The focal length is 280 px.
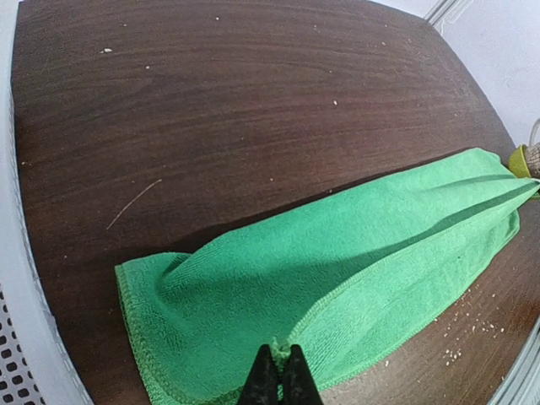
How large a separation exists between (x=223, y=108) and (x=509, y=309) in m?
0.445

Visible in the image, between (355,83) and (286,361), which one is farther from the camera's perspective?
(355,83)

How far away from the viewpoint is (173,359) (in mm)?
152

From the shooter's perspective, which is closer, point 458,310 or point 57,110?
point 57,110

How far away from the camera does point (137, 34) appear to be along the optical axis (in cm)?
24.2

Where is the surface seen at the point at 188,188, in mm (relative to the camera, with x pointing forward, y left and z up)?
(206, 66, 17)

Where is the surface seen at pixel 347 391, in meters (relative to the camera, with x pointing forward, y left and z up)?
(0.190, -0.056, -0.143)

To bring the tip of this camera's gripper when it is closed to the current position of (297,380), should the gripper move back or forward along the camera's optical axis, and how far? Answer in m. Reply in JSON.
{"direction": "back", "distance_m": 0.024}

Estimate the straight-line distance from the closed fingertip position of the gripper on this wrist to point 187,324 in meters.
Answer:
0.095

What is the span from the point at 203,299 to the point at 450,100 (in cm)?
49.6

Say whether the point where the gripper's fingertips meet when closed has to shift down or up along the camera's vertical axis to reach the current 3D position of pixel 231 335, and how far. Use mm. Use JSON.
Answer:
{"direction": "down", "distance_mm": 27}

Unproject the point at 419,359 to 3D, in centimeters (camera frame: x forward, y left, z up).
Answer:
(22.0, -13.5, -14.0)

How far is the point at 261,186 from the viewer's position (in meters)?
0.227

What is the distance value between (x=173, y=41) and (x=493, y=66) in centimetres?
73.8

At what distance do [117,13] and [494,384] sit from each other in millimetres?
652

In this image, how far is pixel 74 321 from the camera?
0.479ft

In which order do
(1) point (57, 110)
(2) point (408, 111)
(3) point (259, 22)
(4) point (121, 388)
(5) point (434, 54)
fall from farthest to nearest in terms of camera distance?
(5) point (434, 54)
(2) point (408, 111)
(3) point (259, 22)
(1) point (57, 110)
(4) point (121, 388)

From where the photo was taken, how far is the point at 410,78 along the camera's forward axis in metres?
0.384

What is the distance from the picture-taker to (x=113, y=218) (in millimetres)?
179

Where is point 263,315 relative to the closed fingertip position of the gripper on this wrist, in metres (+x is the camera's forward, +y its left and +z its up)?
(0.087, 0.010, -0.017)

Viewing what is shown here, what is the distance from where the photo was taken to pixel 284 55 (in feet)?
0.975

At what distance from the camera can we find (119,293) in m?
0.163

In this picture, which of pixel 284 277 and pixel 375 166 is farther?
pixel 375 166

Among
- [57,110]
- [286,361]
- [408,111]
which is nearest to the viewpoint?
[286,361]

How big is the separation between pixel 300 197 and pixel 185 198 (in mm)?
94

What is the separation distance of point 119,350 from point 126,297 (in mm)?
37

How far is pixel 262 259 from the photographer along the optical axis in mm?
198
